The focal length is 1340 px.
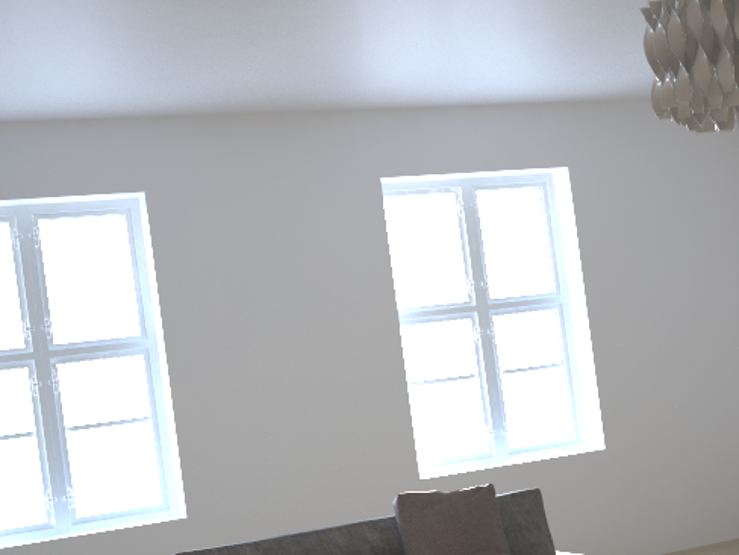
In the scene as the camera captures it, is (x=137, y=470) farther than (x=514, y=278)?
No

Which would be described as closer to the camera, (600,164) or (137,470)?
(137,470)

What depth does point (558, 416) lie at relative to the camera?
8118 millimetres

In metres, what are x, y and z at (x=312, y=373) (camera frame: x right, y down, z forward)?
(-0.31, 0.53, 7.39)

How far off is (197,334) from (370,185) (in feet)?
4.23

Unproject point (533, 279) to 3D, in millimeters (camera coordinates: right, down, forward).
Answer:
(1004, 12, 8181)

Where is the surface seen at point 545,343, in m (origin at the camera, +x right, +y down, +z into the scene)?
(1.08, 0.40, 8.15)

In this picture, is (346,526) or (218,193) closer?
(346,526)

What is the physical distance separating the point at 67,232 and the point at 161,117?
78cm

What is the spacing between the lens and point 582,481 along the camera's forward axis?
7840 mm

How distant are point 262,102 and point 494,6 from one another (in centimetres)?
175

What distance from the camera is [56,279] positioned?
727cm

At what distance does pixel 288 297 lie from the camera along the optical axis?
24.3ft

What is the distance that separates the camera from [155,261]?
283 inches

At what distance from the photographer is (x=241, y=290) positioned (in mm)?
7320

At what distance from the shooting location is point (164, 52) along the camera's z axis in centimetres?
603

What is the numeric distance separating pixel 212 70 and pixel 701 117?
12.1ft

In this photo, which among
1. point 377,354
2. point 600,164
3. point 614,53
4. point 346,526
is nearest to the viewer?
point 346,526

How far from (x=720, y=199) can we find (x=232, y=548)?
4690 mm

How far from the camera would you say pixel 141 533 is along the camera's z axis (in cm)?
699

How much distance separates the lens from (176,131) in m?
7.31

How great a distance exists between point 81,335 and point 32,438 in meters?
0.59

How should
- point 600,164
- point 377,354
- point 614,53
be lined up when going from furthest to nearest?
point 600,164 > point 377,354 > point 614,53
